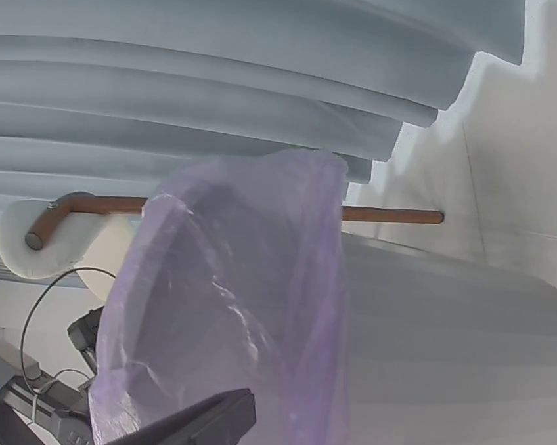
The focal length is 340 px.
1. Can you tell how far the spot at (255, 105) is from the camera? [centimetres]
That's 71.8 cm.
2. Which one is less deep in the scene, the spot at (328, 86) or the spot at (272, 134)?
Looks like the spot at (328, 86).
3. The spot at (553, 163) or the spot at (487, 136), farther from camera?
The spot at (487, 136) is further away.
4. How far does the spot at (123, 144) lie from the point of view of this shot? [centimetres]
The camera is 83.3 cm from the spot at (123, 144).
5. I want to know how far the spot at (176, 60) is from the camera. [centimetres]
Its depth is about 54.5 cm.
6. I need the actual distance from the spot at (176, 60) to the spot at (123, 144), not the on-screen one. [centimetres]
36.0 cm
